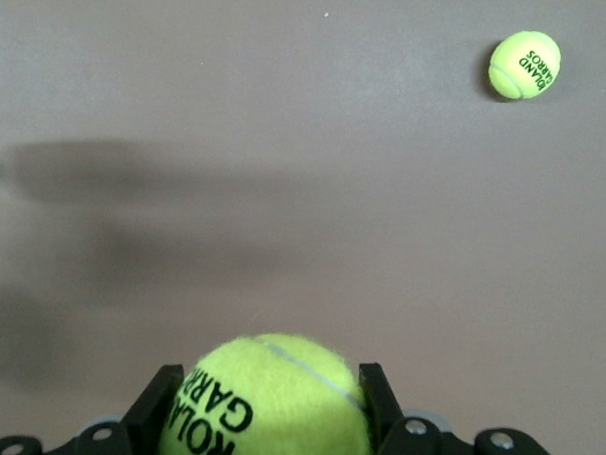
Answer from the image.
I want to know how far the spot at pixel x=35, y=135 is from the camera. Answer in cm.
It's roughly 55.3 cm from the lens.
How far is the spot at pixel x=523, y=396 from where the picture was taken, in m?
Approximately 0.589 m.
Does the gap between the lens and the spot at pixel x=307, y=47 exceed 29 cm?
yes
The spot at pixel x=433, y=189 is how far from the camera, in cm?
Depth: 53.6 cm.
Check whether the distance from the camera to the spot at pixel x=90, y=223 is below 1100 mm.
yes
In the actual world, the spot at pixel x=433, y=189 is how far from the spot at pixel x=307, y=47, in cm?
About 22.3 cm.
